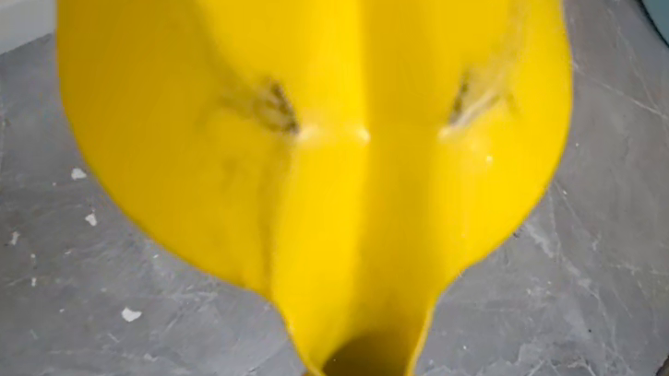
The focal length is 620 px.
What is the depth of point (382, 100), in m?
0.067
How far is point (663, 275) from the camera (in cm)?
37.4
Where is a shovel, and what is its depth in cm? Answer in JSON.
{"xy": [312, 39], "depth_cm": 6.4}
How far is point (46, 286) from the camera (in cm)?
23.2
